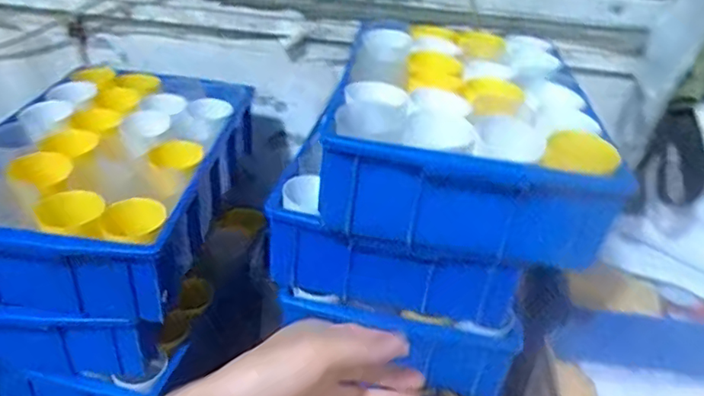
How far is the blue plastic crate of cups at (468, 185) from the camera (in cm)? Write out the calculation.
Edges: (317, 131), (617, 216)
True span ≈ 36.5 cm
Span in the image = √((617 − 317)² + (216 − 131)²) = 312 px
Focal length ≈ 570 px
Depth = focal length × true span / span in the image = 570 × 36.5 / 312 = 66.7 cm
